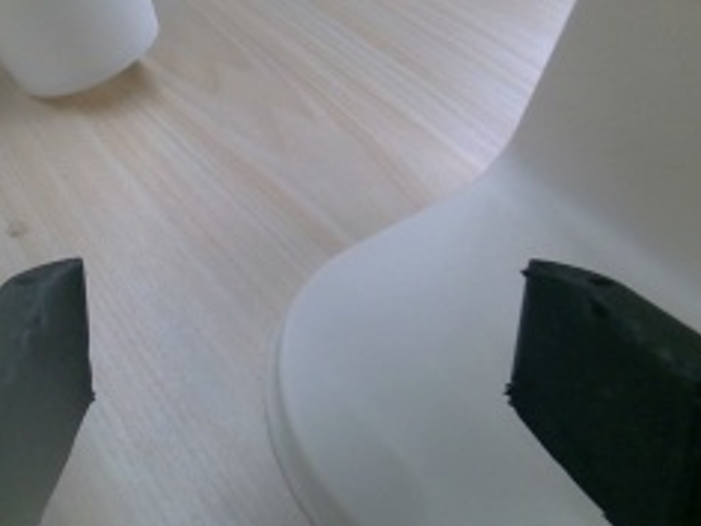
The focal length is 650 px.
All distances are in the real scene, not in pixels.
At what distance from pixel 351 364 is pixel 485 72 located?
0.562 feet

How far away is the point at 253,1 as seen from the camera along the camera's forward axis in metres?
0.292

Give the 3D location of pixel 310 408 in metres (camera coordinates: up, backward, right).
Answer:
(-0.031, -0.139, -0.009)

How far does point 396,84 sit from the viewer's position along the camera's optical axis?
25.8 cm

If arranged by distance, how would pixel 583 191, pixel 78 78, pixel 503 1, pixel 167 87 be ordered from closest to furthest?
1. pixel 583 191
2. pixel 78 78
3. pixel 167 87
4. pixel 503 1

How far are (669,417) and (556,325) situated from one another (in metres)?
0.017

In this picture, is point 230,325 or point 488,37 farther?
point 488,37

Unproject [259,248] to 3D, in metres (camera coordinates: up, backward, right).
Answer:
(0.004, -0.182, -0.026)

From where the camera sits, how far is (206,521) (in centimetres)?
12.5

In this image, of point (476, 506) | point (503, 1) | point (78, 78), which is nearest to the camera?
point (476, 506)

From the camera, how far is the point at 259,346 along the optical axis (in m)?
0.158

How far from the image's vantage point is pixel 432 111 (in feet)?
0.817

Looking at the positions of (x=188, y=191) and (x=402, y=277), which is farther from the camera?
(x=188, y=191)

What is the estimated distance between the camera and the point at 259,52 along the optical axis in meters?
0.261

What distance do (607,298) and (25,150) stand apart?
177 millimetres

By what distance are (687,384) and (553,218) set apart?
12.4 cm

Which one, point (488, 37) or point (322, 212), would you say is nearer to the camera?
point (322, 212)

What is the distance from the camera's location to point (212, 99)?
231 millimetres

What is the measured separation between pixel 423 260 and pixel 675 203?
0.061 meters

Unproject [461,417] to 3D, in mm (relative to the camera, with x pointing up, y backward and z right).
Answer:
(-33, -145, 23)

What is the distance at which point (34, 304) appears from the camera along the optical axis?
0.077 m

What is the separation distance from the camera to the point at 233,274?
17.2 cm

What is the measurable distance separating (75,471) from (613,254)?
0.471 feet
